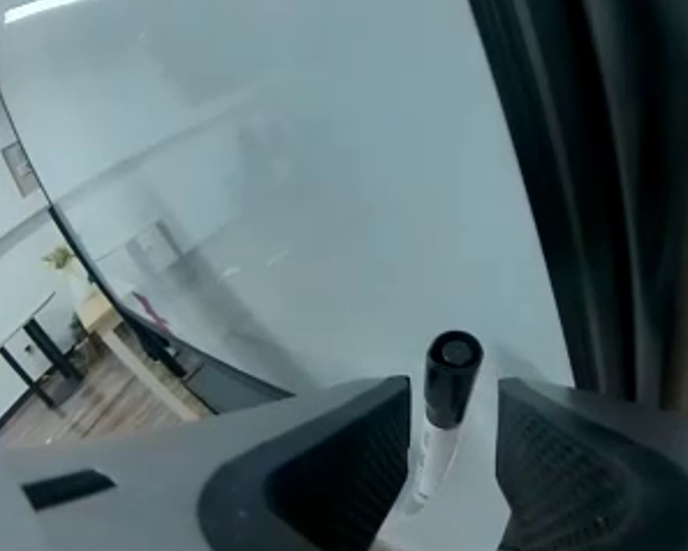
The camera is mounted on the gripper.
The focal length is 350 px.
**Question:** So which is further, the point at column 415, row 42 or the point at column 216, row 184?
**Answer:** the point at column 216, row 184

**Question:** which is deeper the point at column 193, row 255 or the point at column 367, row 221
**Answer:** the point at column 193, row 255

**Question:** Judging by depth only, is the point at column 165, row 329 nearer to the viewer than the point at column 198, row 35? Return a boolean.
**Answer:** false

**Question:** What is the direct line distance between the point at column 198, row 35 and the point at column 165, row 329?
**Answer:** 58.5 centimetres

